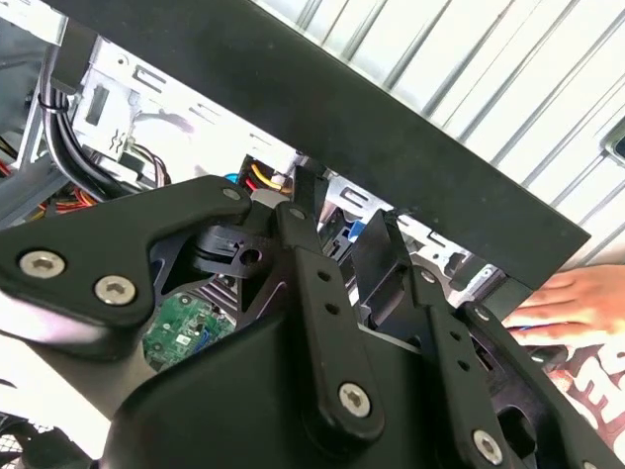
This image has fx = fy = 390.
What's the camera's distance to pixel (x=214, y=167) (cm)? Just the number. 33.6
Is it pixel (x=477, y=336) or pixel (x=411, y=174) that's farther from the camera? pixel (x=411, y=174)
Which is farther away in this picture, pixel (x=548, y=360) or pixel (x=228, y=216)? pixel (x=548, y=360)
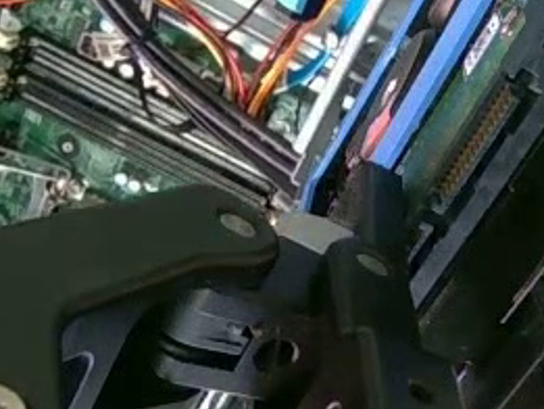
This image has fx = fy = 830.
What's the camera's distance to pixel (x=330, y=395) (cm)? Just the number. 9.3
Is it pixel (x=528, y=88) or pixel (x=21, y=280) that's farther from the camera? pixel (x=528, y=88)
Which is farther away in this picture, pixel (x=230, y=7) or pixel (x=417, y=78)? pixel (x=230, y=7)
